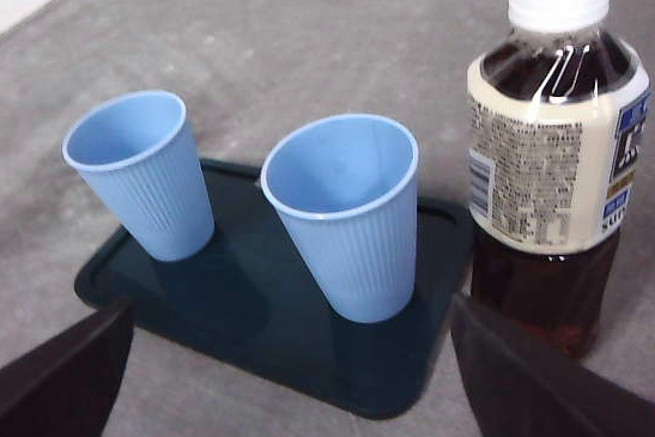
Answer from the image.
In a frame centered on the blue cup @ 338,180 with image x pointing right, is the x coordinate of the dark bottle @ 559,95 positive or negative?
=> positive
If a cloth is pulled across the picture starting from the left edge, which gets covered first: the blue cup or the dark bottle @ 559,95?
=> the blue cup
